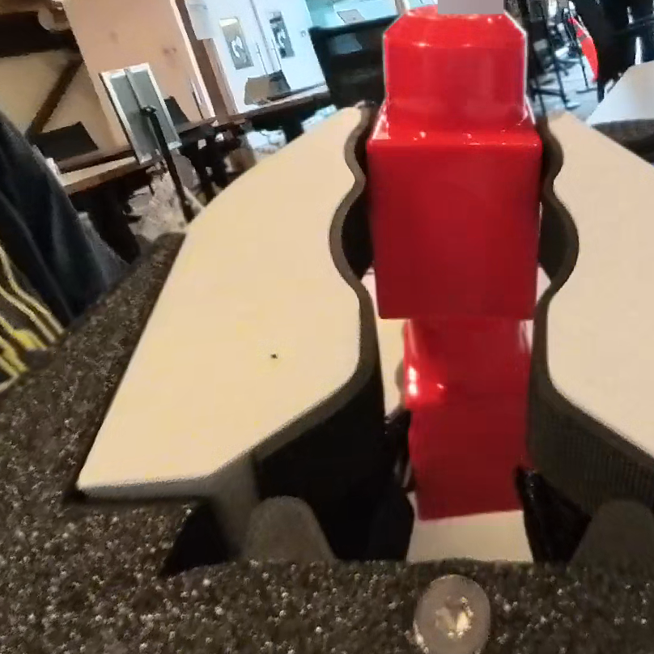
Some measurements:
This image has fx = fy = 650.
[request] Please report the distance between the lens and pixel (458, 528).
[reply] about 36.6 centimetres
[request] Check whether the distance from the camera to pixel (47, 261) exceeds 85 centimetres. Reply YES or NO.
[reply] NO
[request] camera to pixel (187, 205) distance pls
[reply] about 244.5 centimetres
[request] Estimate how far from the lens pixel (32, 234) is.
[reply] about 36.0 centimetres
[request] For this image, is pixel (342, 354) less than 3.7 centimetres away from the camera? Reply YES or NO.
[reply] NO
